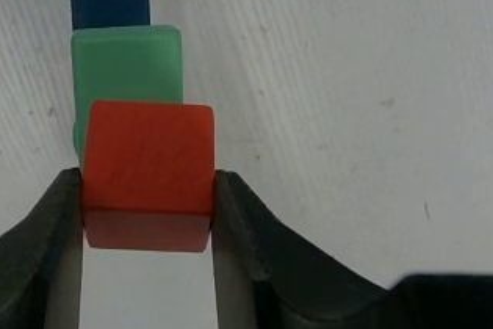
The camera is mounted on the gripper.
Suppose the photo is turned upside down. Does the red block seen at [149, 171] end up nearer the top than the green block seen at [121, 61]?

yes

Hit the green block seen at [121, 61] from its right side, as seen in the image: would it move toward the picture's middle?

no

